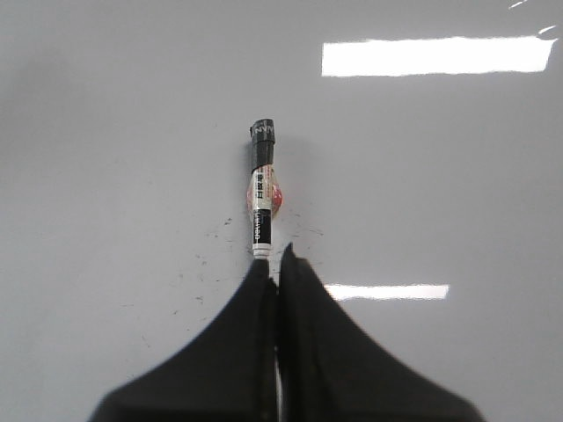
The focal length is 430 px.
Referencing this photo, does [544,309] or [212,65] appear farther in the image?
[212,65]

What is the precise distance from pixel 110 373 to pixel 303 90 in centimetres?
28.7

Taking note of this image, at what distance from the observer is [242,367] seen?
0.222 ft

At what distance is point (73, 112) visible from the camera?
1.287 feet

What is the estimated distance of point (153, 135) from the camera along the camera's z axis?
0.388m

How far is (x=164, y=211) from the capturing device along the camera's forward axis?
369 millimetres

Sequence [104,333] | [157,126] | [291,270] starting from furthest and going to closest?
[157,126], [104,333], [291,270]

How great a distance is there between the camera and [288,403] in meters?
0.090

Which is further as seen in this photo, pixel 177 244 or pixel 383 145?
pixel 383 145

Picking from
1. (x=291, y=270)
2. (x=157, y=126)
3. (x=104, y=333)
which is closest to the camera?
(x=291, y=270)

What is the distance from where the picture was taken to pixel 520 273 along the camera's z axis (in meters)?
0.361

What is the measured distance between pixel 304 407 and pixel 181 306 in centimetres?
29.8

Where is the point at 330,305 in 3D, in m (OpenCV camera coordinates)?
(0.010, 0.025, 0.094)

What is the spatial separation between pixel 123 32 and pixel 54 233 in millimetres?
200

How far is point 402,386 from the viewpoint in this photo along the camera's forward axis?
64mm

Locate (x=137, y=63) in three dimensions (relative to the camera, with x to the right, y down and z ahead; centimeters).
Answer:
(-13.6, -12.0, 40.8)

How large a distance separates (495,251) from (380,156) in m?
0.125

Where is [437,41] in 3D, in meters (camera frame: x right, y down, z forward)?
(0.151, -0.146, 0.422)

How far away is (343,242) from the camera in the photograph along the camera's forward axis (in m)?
0.365

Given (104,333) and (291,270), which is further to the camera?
(104,333)

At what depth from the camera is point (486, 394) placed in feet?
1.093

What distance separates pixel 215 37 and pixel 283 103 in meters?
0.095

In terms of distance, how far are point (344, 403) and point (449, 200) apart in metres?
0.349
